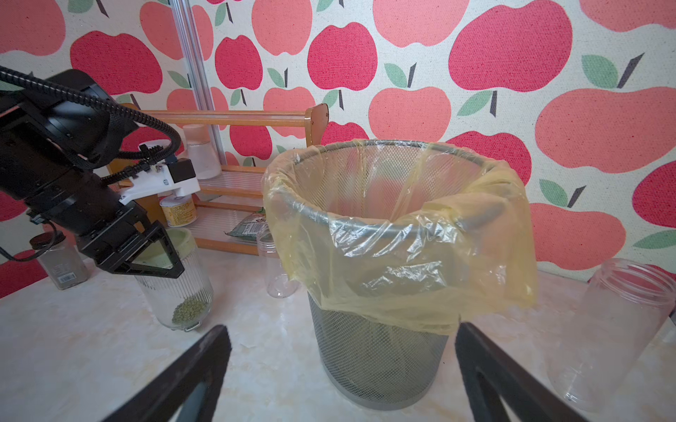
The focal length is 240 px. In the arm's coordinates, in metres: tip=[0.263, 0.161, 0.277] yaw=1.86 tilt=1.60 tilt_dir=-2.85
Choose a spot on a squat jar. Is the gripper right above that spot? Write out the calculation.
Squat jar: pixel (179, 291)
Where the gripper would land: below the image
Gap right in the image ≈ -0.236 m
Gap up in the image ≈ 0.190 m
Image right, in the arm's axes = (cos(yaw), sin(yaw)) = (cos(1.86), sin(1.86)) = (-0.285, 0.958)
Image up, in the arm's axes = (-sin(yaw), cos(yaw)) = (-0.958, -0.285)
Move = gap right · image right + gap up · image up = -0.236 · (-0.285, 0.958) + 0.190 · (-0.958, -0.285) = (-0.115, -0.280) m
New position = tip + move = (0.263, 0.161) + (-0.115, -0.280) = (0.148, -0.119) m
Distance to move = √((-0.115)² + (-0.280)²) = 0.303 m
Lined up (within 0.02 m)? 0.303 ≥ 0.02, so no
